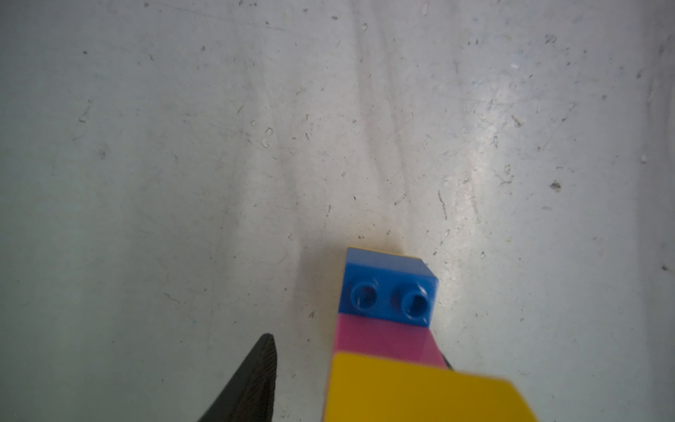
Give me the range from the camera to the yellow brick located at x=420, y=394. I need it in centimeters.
4.7
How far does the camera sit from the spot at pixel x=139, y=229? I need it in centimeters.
10.9
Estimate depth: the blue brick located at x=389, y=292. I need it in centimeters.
8.8
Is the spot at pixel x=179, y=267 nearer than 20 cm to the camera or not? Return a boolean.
true
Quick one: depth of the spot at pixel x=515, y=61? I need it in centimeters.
10.2
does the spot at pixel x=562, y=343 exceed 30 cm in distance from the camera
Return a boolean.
false
